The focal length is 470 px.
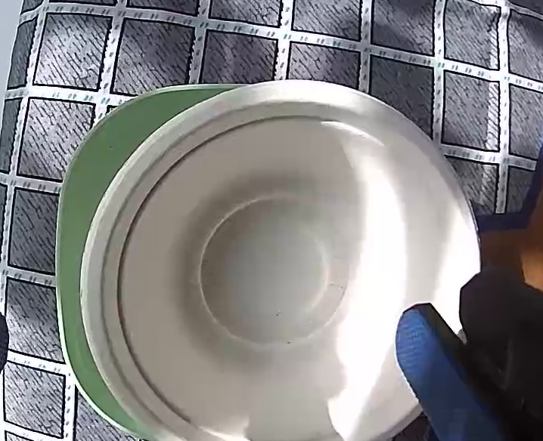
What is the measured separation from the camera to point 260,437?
0.519ft

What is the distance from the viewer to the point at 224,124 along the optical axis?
0.144 meters

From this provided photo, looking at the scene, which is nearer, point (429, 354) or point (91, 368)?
point (429, 354)

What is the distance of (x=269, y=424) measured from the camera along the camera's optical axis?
6.43 inches

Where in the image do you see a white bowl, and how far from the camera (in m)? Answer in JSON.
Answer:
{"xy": [274, 273], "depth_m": 0.193}

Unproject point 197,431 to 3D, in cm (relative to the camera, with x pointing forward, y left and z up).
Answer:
(15.0, 2.4, -7.5)

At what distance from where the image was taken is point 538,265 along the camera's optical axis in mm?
224

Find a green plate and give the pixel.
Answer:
(91,189)

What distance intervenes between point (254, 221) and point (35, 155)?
0.354 ft

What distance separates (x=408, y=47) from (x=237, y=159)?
0.386 feet

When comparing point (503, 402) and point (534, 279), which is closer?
point (503, 402)

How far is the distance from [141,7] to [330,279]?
153 millimetres

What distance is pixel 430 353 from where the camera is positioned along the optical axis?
0.098 metres

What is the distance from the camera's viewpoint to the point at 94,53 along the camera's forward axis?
7.73 inches

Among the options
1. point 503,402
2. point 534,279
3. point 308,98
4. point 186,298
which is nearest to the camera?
point 503,402

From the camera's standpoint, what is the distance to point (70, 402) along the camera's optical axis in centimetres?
20.5

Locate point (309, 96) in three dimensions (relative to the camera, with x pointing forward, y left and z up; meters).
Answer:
(0.144, -0.013, 0.039)

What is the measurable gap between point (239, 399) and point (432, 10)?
0.682 ft

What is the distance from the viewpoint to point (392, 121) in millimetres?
148
